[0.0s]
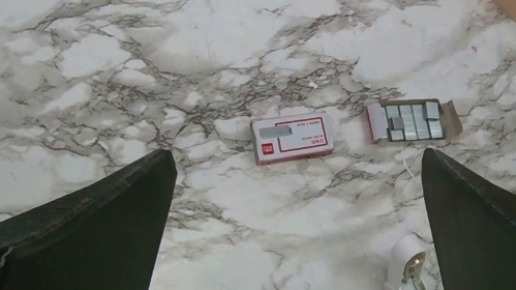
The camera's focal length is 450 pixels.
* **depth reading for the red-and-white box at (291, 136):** 15 in
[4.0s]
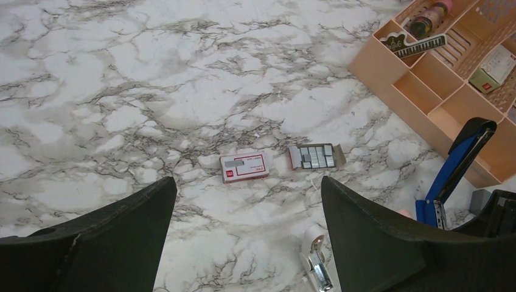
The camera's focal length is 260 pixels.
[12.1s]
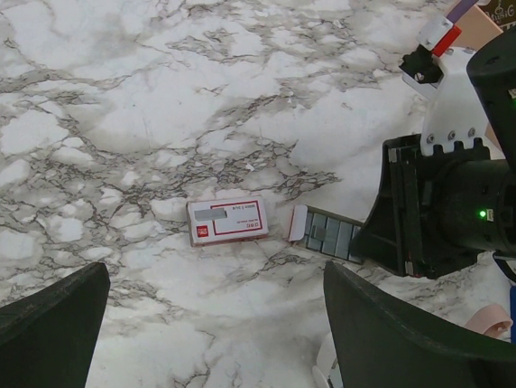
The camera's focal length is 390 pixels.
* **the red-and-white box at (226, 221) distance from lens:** 13 in
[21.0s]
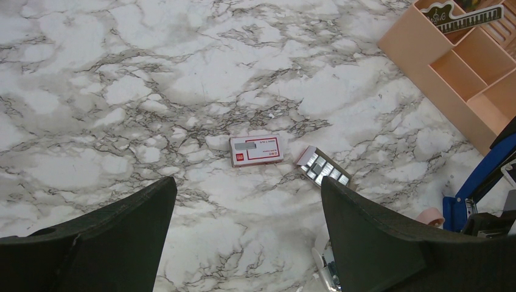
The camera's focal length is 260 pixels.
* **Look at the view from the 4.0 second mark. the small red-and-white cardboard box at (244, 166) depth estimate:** 15 in
